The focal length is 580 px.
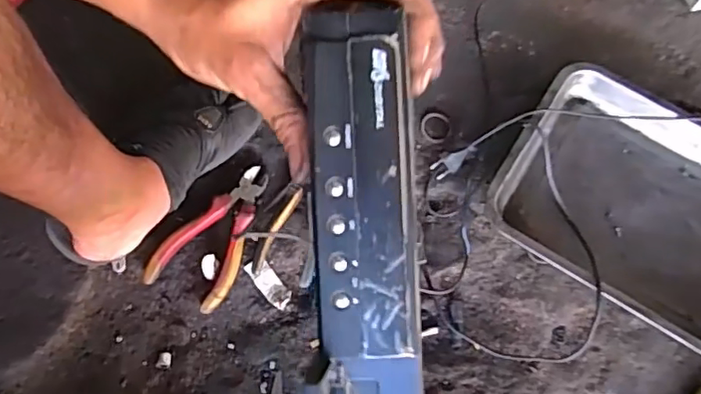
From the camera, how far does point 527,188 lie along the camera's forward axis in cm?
70.2

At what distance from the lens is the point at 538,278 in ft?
2.196

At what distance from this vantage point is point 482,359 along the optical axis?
0.640m

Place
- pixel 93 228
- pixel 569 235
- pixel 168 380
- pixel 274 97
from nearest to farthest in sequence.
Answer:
pixel 274 97, pixel 93 228, pixel 168 380, pixel 569 235

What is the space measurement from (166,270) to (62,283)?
10.9cm

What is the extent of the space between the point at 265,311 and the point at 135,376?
0.493 feet

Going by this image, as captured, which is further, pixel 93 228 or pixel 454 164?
pixel 454 164

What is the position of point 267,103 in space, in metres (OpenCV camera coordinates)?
(-0.043, -0.048, 0.306)

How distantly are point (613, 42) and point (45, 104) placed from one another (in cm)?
70.6

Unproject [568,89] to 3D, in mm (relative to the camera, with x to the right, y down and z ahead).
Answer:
(277, -136, 735)

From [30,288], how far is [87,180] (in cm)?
23.3

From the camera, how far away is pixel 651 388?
622 mm

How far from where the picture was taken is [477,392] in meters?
0.622

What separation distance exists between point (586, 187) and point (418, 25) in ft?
1.635

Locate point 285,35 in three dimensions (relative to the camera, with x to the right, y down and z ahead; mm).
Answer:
(-34, -84, 308)

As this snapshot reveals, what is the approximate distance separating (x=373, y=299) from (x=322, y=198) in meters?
0.056

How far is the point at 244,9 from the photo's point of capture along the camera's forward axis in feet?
0.975

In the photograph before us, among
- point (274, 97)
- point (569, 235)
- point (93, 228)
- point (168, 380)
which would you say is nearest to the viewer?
point (274, 97)

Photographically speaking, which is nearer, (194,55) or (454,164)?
(194,55)

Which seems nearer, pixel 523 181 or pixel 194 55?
pixel 194 55

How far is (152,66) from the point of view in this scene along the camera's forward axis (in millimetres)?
765

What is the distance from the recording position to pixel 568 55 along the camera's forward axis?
0.777 meters

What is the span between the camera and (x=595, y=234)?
691 mm
